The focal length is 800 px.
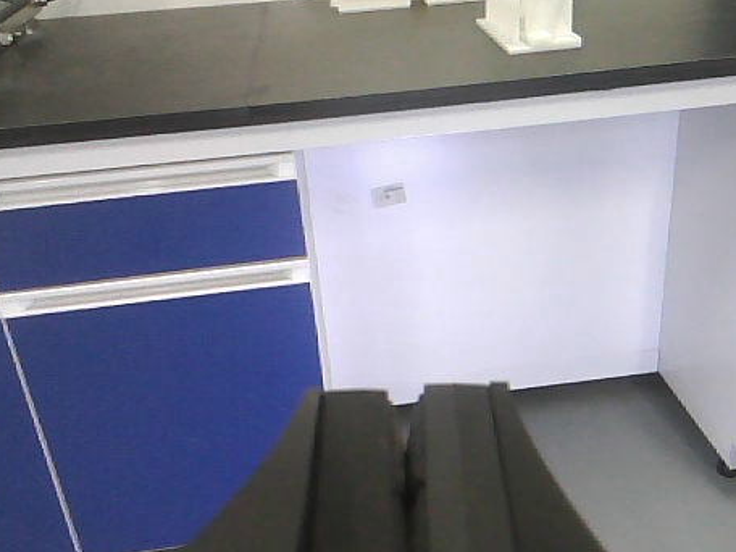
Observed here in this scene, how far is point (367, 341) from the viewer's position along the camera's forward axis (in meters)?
1.52

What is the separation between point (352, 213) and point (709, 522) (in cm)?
78.1

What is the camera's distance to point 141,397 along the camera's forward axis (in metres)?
1.11

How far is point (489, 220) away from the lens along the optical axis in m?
1.43

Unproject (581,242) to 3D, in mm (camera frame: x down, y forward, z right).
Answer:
(-62, 1469, 401)

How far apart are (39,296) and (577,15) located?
0.88 meters

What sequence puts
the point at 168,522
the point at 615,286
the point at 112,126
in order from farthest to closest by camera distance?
the point at 615,286 → the point at 168,522 → the point at 112,126

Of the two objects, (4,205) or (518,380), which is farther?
(518,380)

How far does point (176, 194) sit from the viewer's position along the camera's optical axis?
98.2 centimetres

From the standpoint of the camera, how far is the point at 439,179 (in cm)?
138.3

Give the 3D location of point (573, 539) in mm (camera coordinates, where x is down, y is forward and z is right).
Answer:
(27, 81, 21)

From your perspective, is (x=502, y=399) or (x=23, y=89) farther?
(x=23, y=89)

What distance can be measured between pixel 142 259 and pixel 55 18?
2.573ft

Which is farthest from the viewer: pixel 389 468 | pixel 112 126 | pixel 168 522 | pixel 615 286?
pixel 615 286

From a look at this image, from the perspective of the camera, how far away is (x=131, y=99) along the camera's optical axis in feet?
3.21

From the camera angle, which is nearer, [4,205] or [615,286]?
[4,205]

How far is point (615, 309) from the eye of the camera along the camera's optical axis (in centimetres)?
154.4

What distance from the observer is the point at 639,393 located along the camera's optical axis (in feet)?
5.22

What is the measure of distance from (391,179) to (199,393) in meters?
0.50

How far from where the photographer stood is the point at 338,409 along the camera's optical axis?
0.11 metres

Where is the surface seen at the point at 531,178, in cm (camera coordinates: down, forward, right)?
(-17.4, 139.7, 29.3)

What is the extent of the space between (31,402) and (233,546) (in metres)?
1.11

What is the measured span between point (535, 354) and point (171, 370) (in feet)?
2.52
